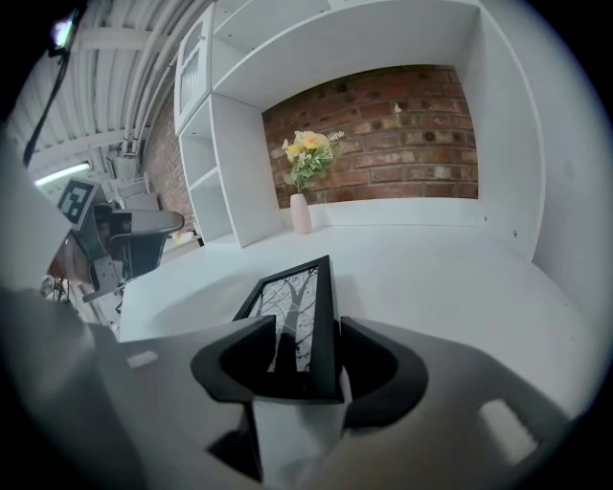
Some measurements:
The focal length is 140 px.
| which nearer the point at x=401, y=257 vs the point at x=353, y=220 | the point at x=401, y=257 |
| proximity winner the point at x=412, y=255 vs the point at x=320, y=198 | the point at x=412, y=255 |
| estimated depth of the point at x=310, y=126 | 0.463 meters |
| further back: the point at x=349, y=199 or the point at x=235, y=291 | the point at x=349, y=199 |
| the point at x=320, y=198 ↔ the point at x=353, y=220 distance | 0.186 meters |
